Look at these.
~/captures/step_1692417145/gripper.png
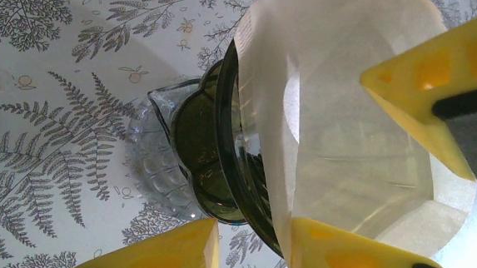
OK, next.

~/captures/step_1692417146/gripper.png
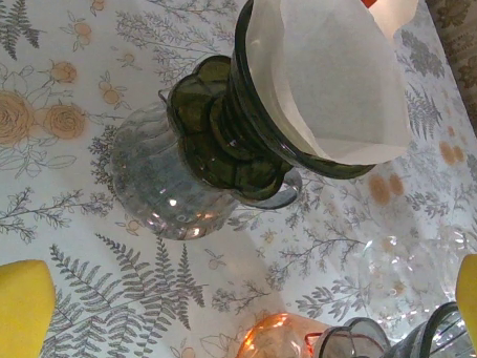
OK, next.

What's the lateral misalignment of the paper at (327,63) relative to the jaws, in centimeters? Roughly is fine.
Right: 5 cm.
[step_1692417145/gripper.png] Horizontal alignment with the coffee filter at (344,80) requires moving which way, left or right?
Right.
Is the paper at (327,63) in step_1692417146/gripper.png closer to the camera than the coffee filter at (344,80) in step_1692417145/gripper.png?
No.
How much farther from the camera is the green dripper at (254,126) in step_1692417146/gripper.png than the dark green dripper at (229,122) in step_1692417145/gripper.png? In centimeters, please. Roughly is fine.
9 cm.
